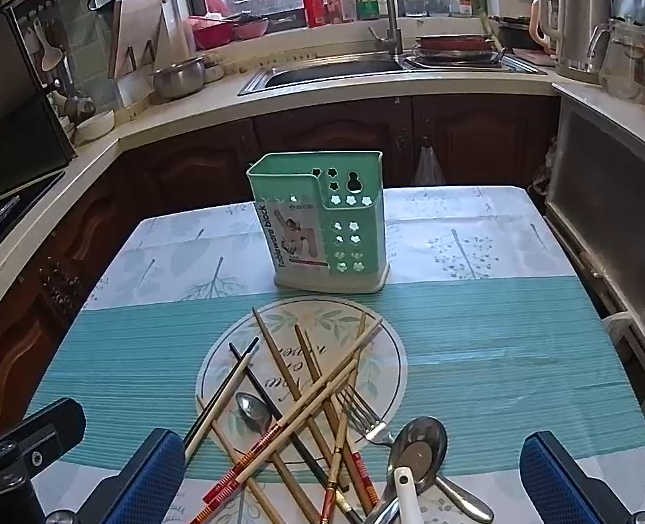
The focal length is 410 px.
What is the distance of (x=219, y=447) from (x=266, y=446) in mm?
47

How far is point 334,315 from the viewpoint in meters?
0.469

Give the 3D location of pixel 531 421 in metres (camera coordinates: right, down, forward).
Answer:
(0.190, 0.140, 0.317)

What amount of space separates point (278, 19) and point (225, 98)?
2.912 feet

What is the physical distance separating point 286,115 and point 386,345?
0.885 m

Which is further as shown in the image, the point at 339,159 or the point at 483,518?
the point at 339,159

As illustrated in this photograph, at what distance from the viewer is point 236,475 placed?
311 mm

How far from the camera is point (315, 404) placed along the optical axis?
0.362 meters

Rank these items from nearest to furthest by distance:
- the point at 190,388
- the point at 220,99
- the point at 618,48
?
the point at 190,388
the point at 618,48
the point at 220,99

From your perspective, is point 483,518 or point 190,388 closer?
point 483,518

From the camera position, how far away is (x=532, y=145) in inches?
44.18

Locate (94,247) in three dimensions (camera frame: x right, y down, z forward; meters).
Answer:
(-0.617, -0.057, 0.991)

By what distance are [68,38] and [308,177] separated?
1.413 metres

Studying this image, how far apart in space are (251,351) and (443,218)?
1.251ft

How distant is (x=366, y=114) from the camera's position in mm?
1117

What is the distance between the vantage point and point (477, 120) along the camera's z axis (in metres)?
1.101

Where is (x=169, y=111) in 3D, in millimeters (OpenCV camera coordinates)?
(-510, -516, 1251)

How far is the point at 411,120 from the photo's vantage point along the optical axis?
1.117 m

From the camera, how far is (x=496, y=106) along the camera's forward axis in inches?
42.05

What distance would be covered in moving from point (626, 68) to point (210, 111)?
1.161 m

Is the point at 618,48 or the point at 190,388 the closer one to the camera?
the point at 190,388

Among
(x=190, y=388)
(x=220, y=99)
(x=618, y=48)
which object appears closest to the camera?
(x=190, y=388)

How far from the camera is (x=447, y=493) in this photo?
0.903ft
